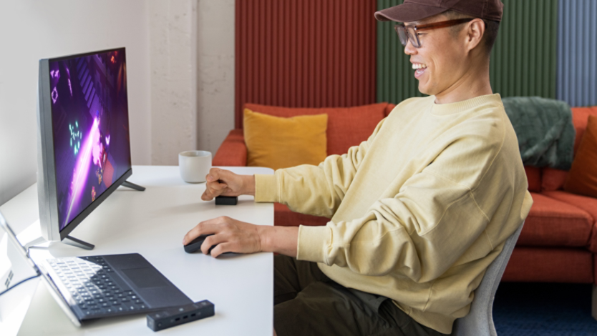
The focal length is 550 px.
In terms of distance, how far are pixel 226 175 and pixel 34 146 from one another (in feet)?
1.95

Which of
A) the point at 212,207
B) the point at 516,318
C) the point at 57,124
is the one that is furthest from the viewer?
the point at 516,318

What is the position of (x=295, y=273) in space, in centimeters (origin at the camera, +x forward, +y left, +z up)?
(149, 1, -29)

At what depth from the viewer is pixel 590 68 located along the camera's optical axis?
11.5ft

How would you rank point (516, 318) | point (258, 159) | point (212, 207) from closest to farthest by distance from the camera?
1. point (212, 207)
2. point (516, 318)
3. point (258, 159)

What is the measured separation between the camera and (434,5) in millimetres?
1245

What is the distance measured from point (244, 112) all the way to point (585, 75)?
2.19 m

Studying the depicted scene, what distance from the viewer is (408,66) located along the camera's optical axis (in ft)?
11.6

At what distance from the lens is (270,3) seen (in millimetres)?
3488

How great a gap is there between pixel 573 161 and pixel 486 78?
1.89 metres

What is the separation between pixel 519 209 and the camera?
3.78 feet

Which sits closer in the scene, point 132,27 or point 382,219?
point 382,219

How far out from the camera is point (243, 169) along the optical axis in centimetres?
190

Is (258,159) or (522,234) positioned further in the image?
(258,159)

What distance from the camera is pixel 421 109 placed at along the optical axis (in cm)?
149

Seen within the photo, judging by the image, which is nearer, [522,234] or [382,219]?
[382,219]

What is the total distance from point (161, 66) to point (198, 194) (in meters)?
1.83

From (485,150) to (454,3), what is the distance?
1.18 ft

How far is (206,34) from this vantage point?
3.57m

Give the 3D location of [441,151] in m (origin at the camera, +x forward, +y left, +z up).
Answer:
(1.17, -0.30, 0.04)

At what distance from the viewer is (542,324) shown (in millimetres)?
2346

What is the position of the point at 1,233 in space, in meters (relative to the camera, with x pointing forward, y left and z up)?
(0.87, 0.47, -0.10)

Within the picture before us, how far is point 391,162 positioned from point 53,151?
809mm
